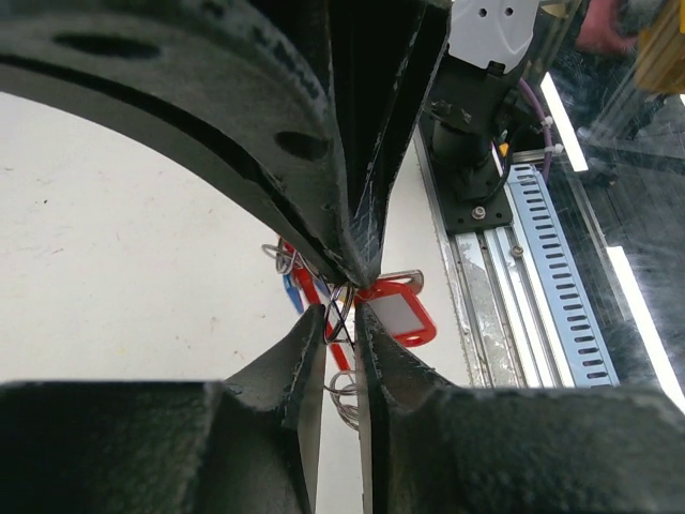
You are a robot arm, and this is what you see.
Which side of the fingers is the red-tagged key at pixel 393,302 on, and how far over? 2 cm to the right, approximately.
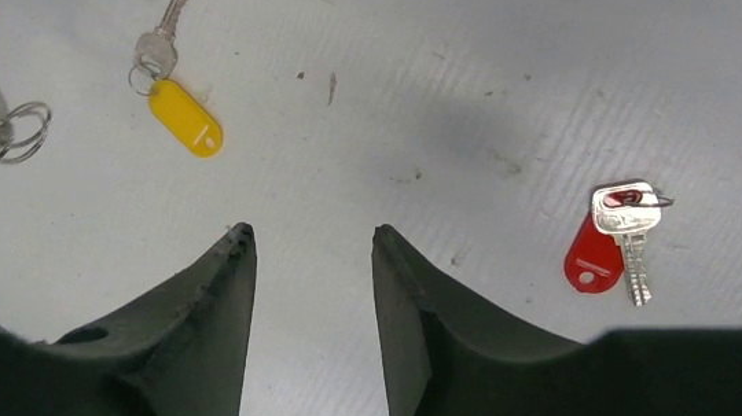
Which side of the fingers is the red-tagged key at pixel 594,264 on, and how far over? 12 cm to the right, approximately.
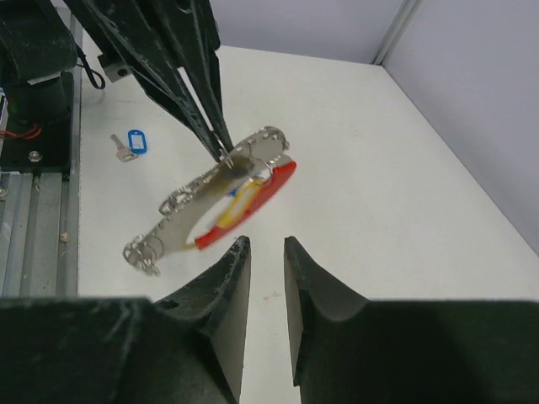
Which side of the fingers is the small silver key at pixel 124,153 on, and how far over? 20 cm to the left, approximately.
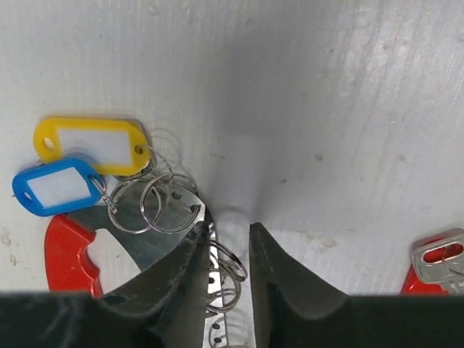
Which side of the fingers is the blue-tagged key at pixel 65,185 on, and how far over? 7 cm to the left, approximately.
